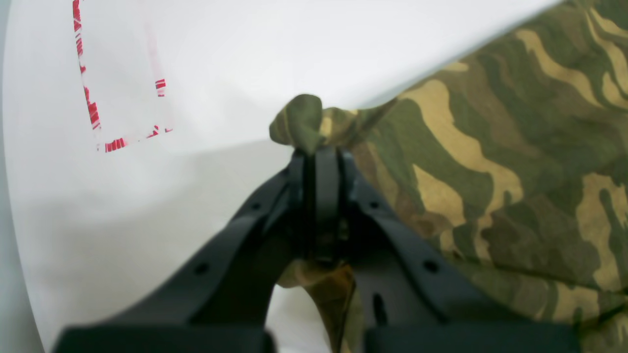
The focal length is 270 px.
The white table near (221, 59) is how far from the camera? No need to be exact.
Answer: 209mm.
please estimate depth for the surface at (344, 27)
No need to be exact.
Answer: 179mm.
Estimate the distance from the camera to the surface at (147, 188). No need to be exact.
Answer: 226mm.
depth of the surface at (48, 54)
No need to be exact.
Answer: 289mm.
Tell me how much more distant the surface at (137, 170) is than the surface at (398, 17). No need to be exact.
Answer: 63mm.
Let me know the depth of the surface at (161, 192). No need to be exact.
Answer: 221mm.
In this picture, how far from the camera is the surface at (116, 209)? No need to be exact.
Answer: 237mm.
